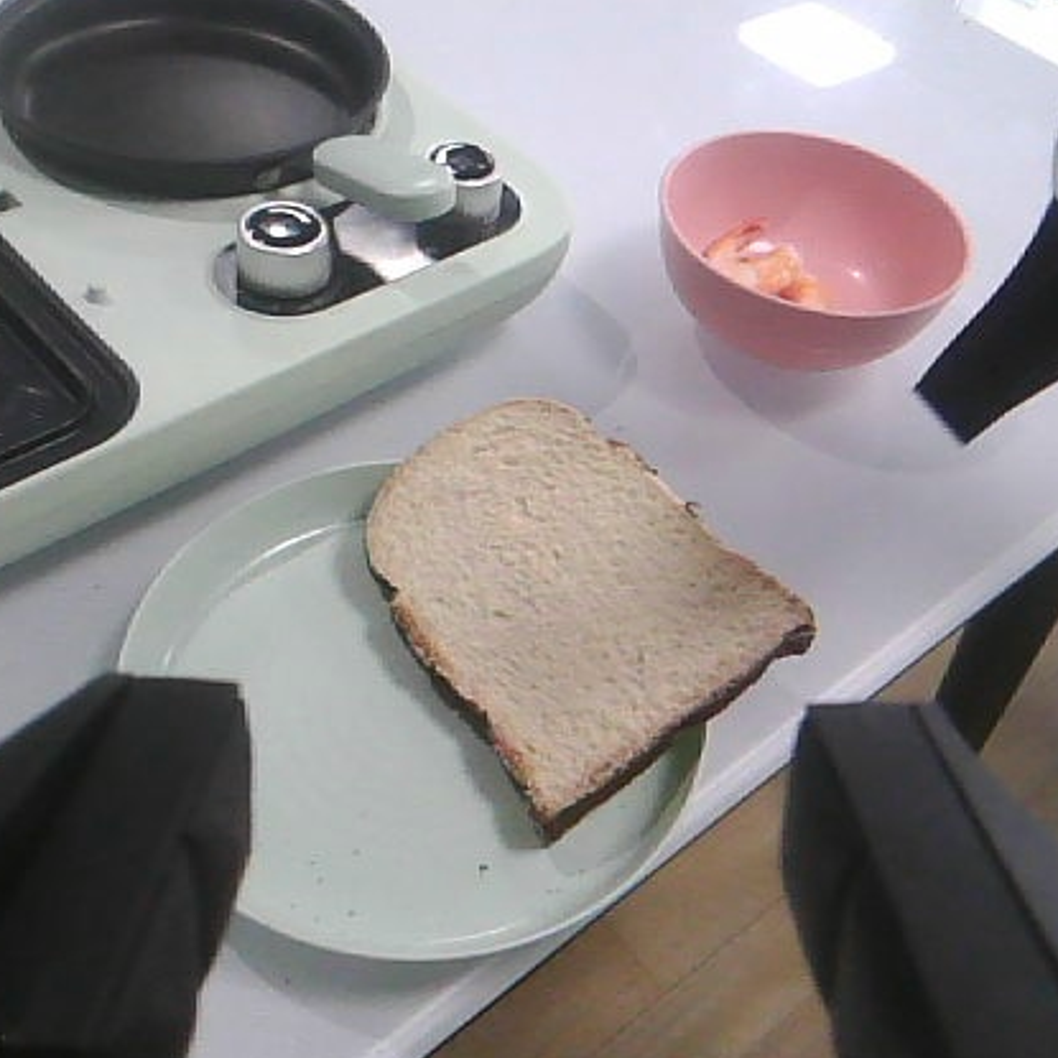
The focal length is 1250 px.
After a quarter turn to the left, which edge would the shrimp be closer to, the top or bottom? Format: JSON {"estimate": "top"}
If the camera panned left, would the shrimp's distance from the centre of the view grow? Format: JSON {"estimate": "yes"}
